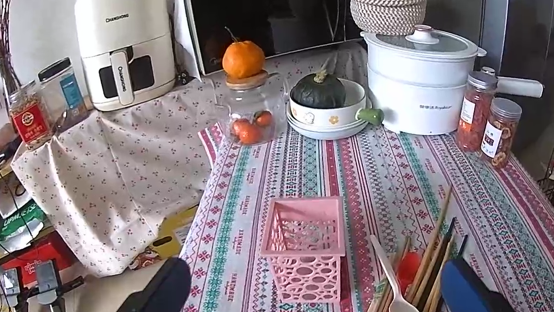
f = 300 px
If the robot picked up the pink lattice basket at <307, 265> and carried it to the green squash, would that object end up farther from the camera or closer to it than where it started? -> farther
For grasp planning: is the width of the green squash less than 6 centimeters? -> no
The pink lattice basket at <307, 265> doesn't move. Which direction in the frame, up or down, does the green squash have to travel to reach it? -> down
